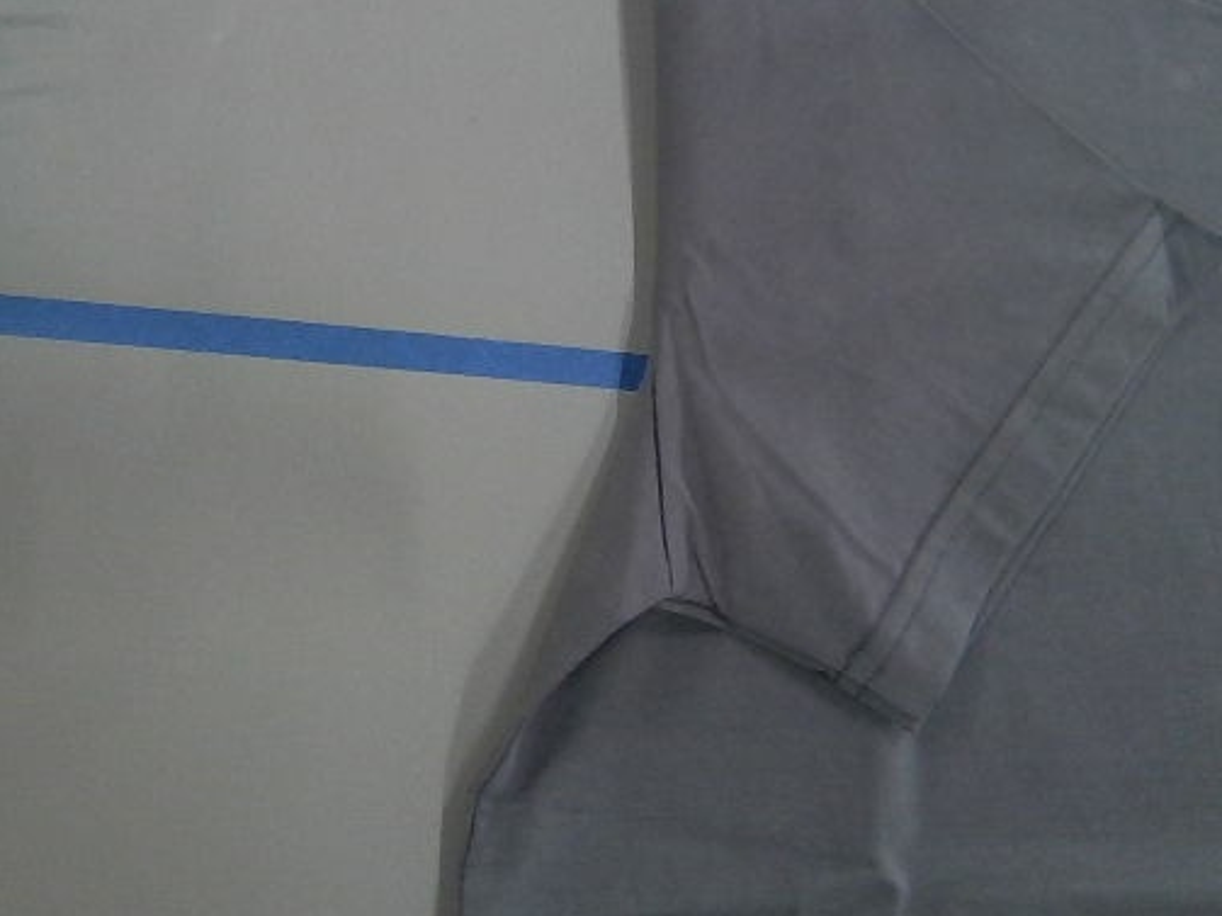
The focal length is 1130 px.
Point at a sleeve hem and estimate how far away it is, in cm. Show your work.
Position in the image: (1041, 443)
Edges: (992, 437), (1068, 486)
Span in the image = √((1068 - 992)² + (486 - 437)²) = 90 px
Physical span ≈ 2.5 cm
Depth = focal length · physical span / span in the image = 1130 · 2.5 / 90 = 31.4 cm
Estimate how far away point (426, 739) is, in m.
0.27
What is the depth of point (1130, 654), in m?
0.30
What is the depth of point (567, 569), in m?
0.28
